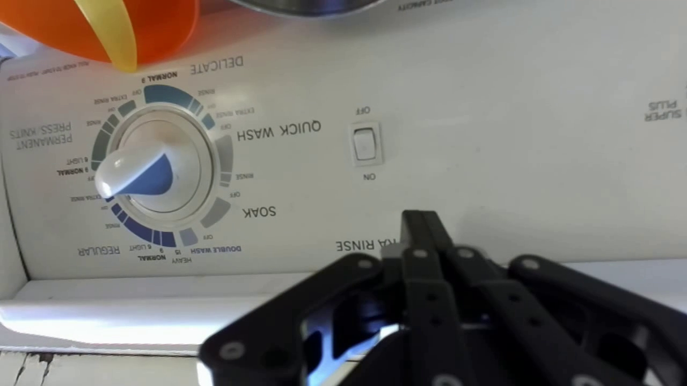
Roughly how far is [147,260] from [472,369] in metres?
0.219

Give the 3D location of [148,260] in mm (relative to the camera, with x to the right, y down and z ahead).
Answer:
(-120, 40, 238)

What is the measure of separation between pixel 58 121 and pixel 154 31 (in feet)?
0.284

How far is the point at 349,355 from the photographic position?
0.117 metres

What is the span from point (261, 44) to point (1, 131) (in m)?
0.185

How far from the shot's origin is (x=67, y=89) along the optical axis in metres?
0.237

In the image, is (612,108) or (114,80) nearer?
(612,108)

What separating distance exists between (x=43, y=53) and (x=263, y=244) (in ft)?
0.606

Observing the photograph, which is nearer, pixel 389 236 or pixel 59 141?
pixel 389 236

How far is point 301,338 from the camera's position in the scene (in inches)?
3.65

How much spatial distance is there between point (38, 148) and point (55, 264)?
0.244 ft

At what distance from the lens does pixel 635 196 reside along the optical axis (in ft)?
0.565

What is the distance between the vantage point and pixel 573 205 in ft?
0.584

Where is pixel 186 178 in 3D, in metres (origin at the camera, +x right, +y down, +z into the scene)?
(-0.088, -0.009, 0.217)

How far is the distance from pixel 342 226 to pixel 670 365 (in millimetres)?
140

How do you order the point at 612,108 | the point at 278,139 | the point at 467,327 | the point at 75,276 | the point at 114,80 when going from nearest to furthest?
the point at 467,327 < the point at 612,108 < the point at 278,139 < the point at 114,80 < the point at 75,276

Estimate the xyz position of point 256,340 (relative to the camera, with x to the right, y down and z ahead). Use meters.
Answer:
(-0.020, 0.033, 0.088)

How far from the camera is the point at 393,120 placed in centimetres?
19.2

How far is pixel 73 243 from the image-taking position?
0.249m

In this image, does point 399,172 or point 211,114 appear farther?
point 211,114

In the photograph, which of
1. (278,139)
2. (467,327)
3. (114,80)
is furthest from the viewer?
(114,80)

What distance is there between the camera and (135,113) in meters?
0.227

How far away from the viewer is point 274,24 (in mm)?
204
